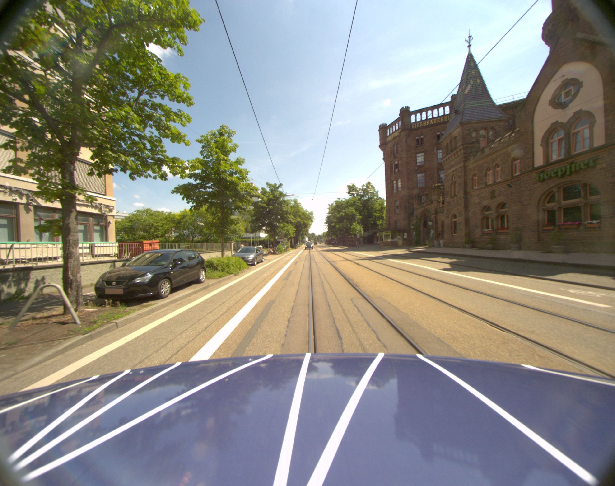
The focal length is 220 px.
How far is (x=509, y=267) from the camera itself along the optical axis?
10.6 m

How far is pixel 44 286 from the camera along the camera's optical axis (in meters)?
7.28

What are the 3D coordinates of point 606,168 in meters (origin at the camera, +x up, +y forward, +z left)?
(3.74, 10.52, -14.51)

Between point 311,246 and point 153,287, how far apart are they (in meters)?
43.8

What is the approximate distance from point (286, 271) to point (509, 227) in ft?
55.8

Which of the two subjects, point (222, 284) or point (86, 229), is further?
point (86, 229)

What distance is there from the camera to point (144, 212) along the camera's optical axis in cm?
3464

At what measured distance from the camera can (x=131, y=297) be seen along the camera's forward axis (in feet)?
18.4

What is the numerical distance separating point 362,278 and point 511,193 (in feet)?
50.5

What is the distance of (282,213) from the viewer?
2988cm

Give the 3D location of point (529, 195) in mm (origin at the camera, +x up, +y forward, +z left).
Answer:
(3275, 14194, -14533)

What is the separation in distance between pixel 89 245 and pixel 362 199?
6597cm

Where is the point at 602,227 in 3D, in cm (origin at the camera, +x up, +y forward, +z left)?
(90, 1072, -1459)

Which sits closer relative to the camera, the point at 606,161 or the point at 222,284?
the point at 222,284

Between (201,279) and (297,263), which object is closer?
(201,279)

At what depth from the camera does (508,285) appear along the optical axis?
730cm

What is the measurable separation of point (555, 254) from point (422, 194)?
83.9 feet

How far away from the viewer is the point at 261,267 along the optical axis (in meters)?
16.2

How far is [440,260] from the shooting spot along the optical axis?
15.0 meters

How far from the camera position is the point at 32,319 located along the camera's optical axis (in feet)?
17.1

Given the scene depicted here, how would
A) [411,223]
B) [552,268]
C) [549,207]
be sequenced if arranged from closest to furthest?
[552,268], [549,207], [411,223]

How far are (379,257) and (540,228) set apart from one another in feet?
33.9

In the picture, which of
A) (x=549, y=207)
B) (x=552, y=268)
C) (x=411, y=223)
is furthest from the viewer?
(x=411, y=223)
